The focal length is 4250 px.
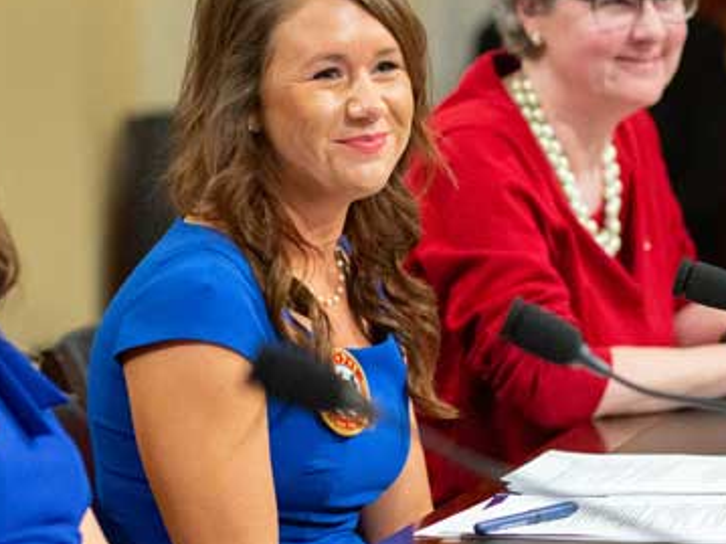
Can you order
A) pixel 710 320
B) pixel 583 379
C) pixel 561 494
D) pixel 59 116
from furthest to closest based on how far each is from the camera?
pixel 59 116
pixel 710 320
pixel 583 379
pixel 561 494

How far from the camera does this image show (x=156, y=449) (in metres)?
4.32

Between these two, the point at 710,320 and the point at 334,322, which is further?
the point at 710,320

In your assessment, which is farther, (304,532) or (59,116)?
(59,116)

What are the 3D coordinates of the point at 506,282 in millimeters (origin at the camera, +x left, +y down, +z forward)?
(-191, 13, 5671)

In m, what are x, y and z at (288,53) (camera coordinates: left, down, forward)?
(0.08, -0.24, 4.73)

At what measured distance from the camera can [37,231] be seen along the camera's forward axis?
973 centimetres

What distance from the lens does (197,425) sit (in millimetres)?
4270

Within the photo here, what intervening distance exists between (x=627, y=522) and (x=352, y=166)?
1.18m

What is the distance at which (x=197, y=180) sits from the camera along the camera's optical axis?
15.5ft

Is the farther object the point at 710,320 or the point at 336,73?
the point at 710,320

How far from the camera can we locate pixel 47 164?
9.84m

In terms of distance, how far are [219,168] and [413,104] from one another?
0.34 metres

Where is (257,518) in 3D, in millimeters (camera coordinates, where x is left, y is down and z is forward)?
(106, 248, 4266)

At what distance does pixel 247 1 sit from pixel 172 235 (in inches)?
12.4

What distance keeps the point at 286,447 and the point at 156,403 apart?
0.20 m

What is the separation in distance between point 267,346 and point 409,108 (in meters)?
1.74

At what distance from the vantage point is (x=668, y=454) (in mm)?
4773

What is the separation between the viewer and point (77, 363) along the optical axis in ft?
16.8

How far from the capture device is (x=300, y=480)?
4.48m

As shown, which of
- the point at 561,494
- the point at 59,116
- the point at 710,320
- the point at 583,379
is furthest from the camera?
the point at 59,116

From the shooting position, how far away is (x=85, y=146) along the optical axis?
33.5ft

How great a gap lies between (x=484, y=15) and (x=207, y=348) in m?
6.35
